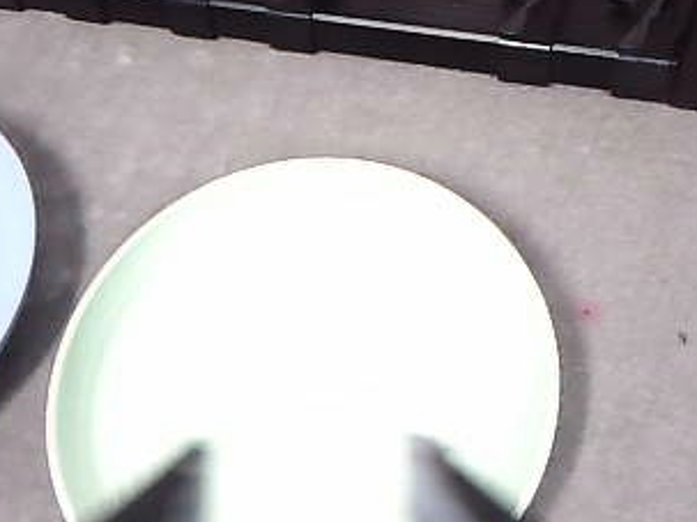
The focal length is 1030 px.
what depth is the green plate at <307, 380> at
424 mm

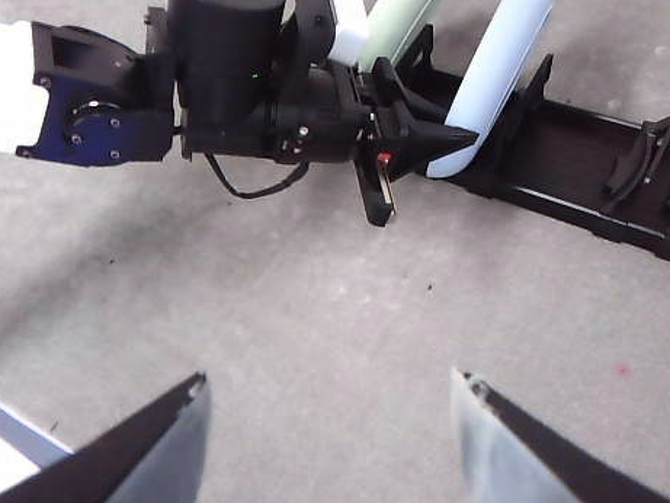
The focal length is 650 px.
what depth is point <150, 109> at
395 mm

